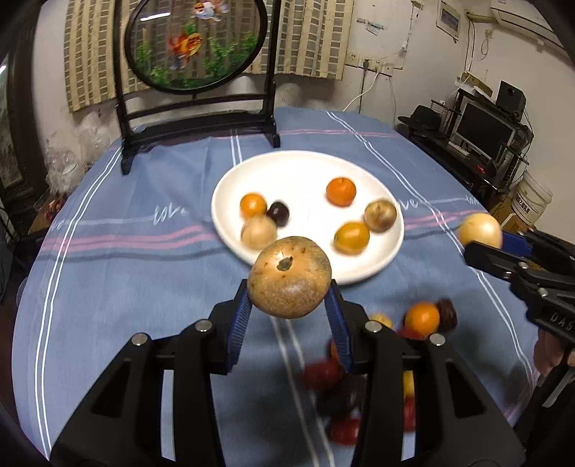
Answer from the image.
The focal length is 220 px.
Q1. The spot at 202,386 to the spot at 114,146, how far? Answer in m.
A1. 0.625 metres

Q2. How far apart are the spot at 245,257 and the spot at 311,78 in real space, point to point? Answer in m.
A2. 1.118 metres

Q3. What's the extra depth of the spot at 114,146 beyond the spot at 261,231? Answer in m.
A3. 0.184 metres

Q4. How far is the spot at 433,245 from where the picture was taken? Answer in m.
A4. 0.281 metres

